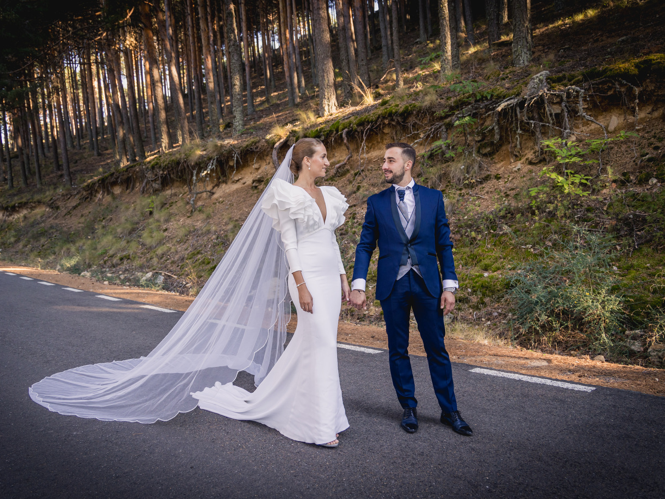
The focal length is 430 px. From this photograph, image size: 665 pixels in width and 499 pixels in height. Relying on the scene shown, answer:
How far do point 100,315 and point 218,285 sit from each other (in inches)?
199

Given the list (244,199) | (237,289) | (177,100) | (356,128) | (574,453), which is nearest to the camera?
(574,453)

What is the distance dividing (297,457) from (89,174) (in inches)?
1312

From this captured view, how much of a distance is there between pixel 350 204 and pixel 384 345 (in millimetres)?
6367

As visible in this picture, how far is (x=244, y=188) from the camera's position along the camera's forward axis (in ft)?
54.2

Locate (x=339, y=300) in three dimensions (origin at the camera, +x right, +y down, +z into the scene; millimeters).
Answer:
(55, 424, 3566)

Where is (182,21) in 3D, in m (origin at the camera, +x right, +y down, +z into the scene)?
(-10.35, -15.69, 29.28)

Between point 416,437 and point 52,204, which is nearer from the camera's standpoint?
point 416,437

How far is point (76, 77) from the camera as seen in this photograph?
124 ft

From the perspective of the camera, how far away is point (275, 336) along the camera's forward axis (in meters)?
4.40

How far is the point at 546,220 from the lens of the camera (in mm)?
8002

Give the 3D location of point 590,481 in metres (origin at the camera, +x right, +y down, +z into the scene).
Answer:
(1.55, 1.40, 2.67)

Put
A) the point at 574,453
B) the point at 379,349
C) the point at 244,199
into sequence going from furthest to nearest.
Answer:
the point at 244,199 → the point at 379,349 → the point at 574,453

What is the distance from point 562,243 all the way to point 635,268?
3.34 ft

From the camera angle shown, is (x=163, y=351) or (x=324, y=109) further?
(x=324, y=109)

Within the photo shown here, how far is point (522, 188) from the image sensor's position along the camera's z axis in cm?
908

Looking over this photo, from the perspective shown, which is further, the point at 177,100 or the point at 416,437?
the point at 177,100

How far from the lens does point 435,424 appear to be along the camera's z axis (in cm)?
354

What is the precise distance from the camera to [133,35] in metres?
27.1

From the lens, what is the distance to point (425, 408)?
3.88m

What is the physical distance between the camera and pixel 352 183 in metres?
12.8

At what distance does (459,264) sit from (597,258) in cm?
252

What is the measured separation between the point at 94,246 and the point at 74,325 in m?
12.9
